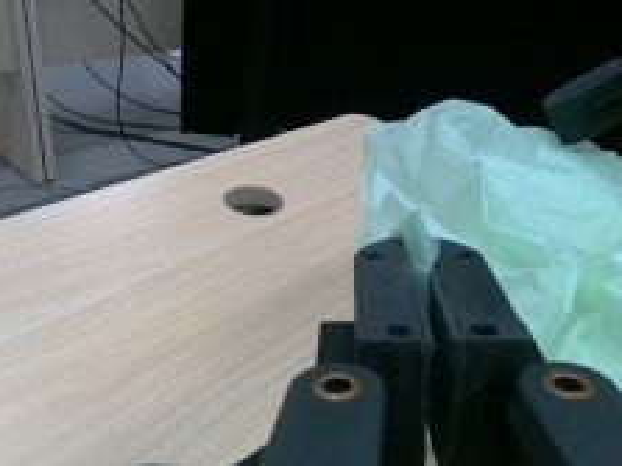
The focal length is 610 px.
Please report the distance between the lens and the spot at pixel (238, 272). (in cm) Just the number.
42.5
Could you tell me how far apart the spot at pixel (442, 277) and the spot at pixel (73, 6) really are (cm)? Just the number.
173.0
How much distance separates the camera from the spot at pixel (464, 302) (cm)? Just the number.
8.7
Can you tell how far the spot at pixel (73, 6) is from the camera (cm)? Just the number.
160.4
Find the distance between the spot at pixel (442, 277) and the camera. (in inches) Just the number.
3.8
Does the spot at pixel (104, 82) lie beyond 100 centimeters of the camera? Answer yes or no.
yes
